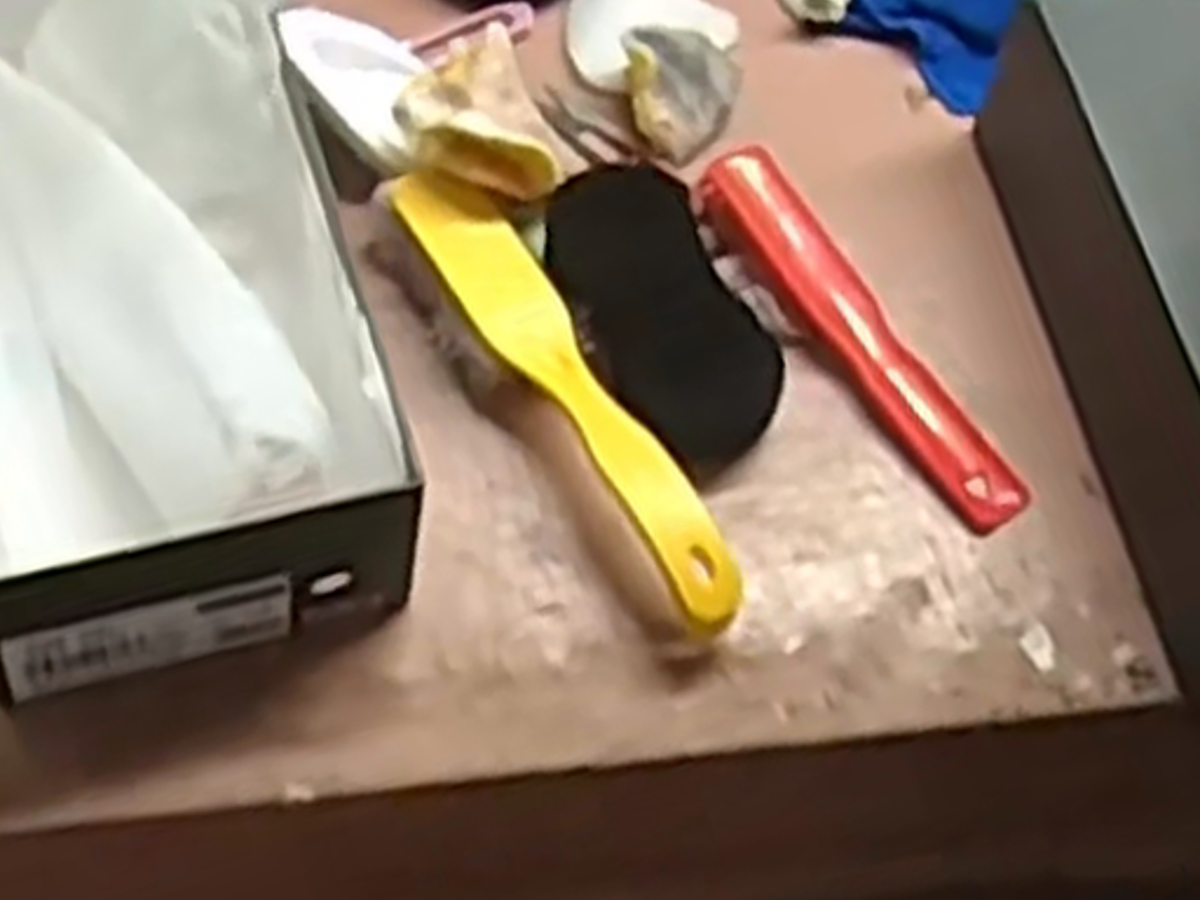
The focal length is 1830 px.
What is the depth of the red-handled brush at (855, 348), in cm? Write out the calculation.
Edges: (715, 157), (999, 529)
Actual size across the view ~ 19.5 cm
Size in pixels = sqrt((999 - 715)**2 + (529 - 157)**2) = 468 px
Depth = focal length * actual size / size in pixels = 1830 * 19.5 / 468 = 76.2 cm
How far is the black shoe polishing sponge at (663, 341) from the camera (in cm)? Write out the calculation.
Edges: (578, 175), (745, 456)
Actual size across the view ~ 13.5 cm
Size in pixels = sqrt((745 - 578)**2 + (456 - 175)**2) = 327 px
Depth = focal length * actual size / size in pixels = 1830 * 13.5 / 327 = 75.6 cm
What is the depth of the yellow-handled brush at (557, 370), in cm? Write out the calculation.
Edges: (418, 172), (728, 626)
Actual size across the view ~ 21.9 cm
Size in pixels = sqrt((728 - 418)**2 + (626 - 172)**2) = 550 px
Depth = focal length * actual size / size in pixels = 1830 * 21.9 / 550 = 72.9 cm
